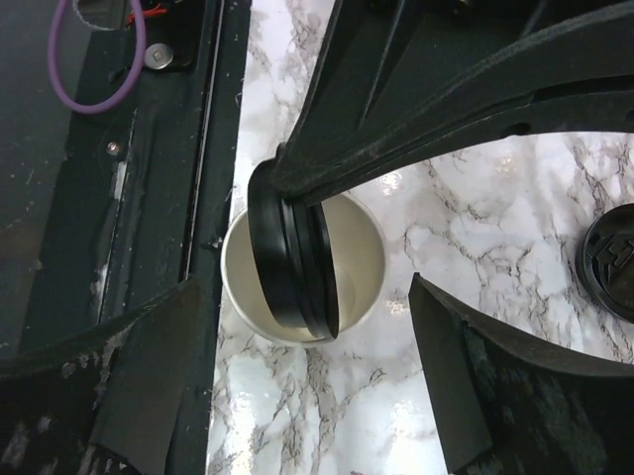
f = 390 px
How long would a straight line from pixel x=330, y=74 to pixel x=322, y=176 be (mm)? 38mm or so.
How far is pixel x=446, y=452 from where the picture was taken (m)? Around 0.111m.
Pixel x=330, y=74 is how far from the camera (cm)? Maybe 13.5cm.
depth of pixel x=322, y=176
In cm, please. Maybe 12.8cm.
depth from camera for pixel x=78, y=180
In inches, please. About 13.6in from the camera.
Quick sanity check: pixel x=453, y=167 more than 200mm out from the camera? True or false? True
